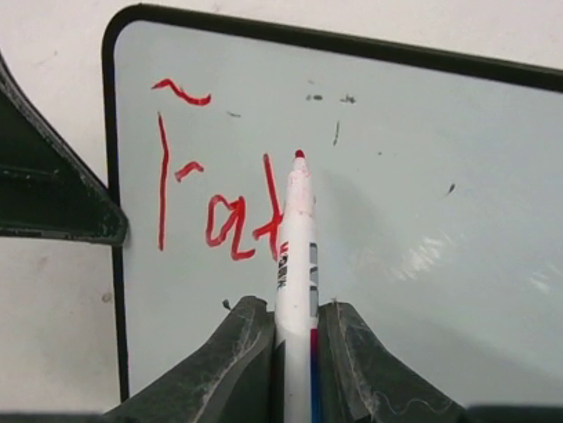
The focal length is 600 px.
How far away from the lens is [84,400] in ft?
1.135

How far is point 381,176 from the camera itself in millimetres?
200

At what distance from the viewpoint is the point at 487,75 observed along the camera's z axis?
0.172 m

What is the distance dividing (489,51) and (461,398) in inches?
10.58

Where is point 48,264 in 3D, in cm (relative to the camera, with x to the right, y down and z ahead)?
(-15.2, 3.5, 39.8)

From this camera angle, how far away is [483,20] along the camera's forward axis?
1.362 ft

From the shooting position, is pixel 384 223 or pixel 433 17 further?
pixel 433 17

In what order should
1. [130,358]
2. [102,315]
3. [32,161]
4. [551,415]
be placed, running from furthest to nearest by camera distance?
[102,315] → [130,358] → [32,161] → [551,415]

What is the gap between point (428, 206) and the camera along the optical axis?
195 millimetres

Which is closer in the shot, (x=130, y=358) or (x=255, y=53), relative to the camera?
(x=255, y=53)

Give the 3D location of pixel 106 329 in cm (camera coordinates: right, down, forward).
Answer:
(-10.6, 7.2, 36.5)

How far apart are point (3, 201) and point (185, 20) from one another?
0.323ft

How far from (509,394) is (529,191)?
0.241 feet

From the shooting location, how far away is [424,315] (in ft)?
0.684

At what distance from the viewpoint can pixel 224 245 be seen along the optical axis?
0.241m

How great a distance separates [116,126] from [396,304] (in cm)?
13.2

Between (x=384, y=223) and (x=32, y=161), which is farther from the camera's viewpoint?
(x=32, y=161)

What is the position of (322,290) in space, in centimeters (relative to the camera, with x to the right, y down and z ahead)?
(1.6, 3.0, 22.6)

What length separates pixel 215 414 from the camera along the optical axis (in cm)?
7.4

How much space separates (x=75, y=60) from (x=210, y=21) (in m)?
0.311

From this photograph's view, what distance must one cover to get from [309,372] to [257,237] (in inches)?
4.53

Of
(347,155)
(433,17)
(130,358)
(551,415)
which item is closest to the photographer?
(551,415)

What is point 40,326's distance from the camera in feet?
1.237
